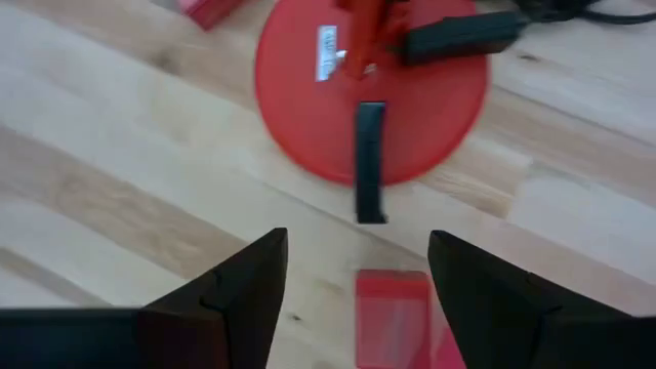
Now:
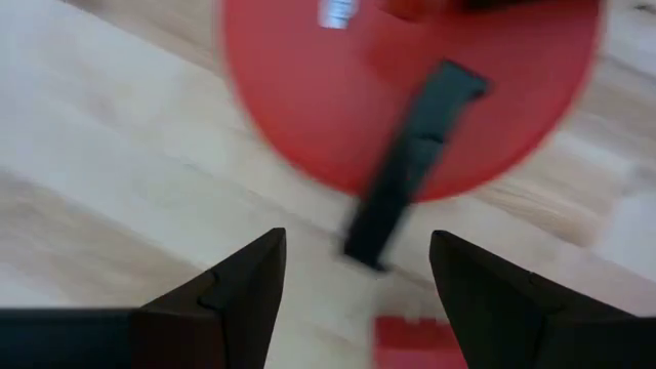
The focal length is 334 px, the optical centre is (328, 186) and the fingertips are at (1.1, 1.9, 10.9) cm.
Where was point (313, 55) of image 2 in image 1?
[310, 98]
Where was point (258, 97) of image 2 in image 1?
[277, 124]
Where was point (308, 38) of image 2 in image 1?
[307, 88]
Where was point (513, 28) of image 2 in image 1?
[431, 75]
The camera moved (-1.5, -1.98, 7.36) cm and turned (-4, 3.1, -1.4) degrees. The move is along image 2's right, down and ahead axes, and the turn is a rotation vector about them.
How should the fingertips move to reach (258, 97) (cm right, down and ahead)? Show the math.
Match in image 1: (277, 124)
Lens distortion: small
Corrected for the turn = (277, 124) rotated by (4, -3.1, 1.4) degrees = (259, 97)
Parallax in x = 259 − 258 = 1 px, too small to triangulate
Depth ≈ 12.6 cm
Right of the camera = (x − centre x) × depth ÷ focal length = (258 − 328) × 12.6 ÷ 334 = -2.6 cm
Down from the camera = (y − centre y) × depth ÷ focal length = (97 − 186) × 12.6 ÷ 334 = -3.4 cm
From the fingertips = (right, down, depth) − fingertips = (-2.6, -3.4, 12.6) − (1.1, 1.9, 10.9) = (-3.7, -5.3, 1.7) cm
Would the fingertips close on that exact spot? no
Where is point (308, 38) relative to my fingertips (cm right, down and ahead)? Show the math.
Match in image 1: (307, 88)
Lens distortion: small
Corrected for the turn = (307, 88) rotated by (4, -3.1, 1.4) degrees = (291, 61)
Parallax in y = 61 − 38 = 23 px
Pixels from centre = 61 − 186 = -125 px
Depth = (focal length × move down − pixels from centre × move ahead) ÷ parallax = (334 × (-1.98) − (-125) × 7.36) ÷ 23 = (-661.32 − (-920)) ÷ 23 = 258.68 ÷ 23 = 11.2 cm
Right of the camera = (x − centre x) × depth ÷ focal length = (308 − 328) × 11.2 ÷ 334 = -0.7 cm
Down from the camera = (y − centre y) × depth ÷ focal length = (38 − 186) × 11.2 ÷ 334 = -5.0 cm
From the fingertips = (right, down, depth) − fingertips = (-0.7, -5.0, 11.2) − (1.1, 1.9, 10.9) = (-1.8, -6.9, 0.3) cm
Would the fingertips close on that exact spot? no
